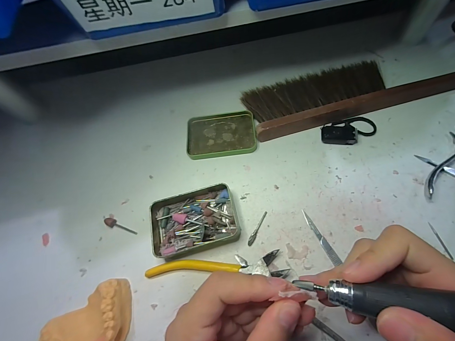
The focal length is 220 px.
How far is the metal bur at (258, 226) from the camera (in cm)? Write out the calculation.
Endpoints: (267, 212), (248, 245)
Real span ≈ 4.6 cm
Span in the image = √((267 - 248)² + (245 - 212)²) = 38 px
Depth = focal length · real span / span in the image = 220 · 4.6 / 38 = 26.6 cm
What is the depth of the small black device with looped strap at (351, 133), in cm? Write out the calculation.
Endpoints: (321, 140), (375, 124)
Real span ≈ 7.9 cm
Span in the image = √((375 - 321)² + (140 - 124)²) = 56 px
Depth = focal length · real span / span in the image = 220 · 7.9 / 56 = 31.0 cm
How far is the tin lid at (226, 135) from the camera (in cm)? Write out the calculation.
Endpoints: (187, 140), (255, 131)
Real span ≈ 10.2 cm
Span in the image = √((255 - 187)² + (140 - 131)²) = 69 px
Depth = focal length · real span / span in the image = 220 · 10.2 / 69 = 32.5 cm
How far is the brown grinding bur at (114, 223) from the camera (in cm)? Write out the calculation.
Endpoints: (104, 223), (136, 232)
Real span ≈ 4.1 cm
Span in the image = √((136 - 104)² + (232 - 223)²) = 33 px
Depth = focal length · real span / span in the image = 220 · 4.1 / 33 = 27.3 cm
